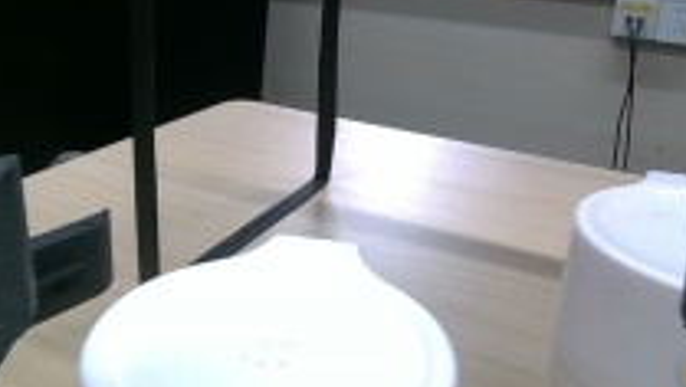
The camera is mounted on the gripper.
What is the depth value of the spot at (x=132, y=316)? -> Roughly 11.9 centimetres.
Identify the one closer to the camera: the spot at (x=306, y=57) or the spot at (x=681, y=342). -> The spot at (x=681, y=342) is in front.
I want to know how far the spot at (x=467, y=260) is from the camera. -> I'd say 43.0 centimetres.
